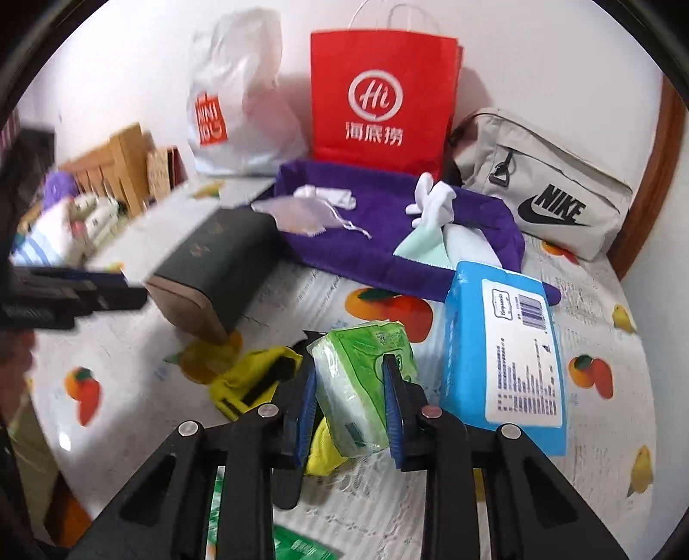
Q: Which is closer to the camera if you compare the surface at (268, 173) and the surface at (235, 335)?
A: The surface at (235, 335) is nearer.
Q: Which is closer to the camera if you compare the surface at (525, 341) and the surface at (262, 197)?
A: The surface at (525, 341) is nearer.
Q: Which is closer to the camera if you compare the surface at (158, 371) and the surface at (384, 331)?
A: The surface at (384, 331) is nearer.
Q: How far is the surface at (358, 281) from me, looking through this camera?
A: Depth: 267mm.
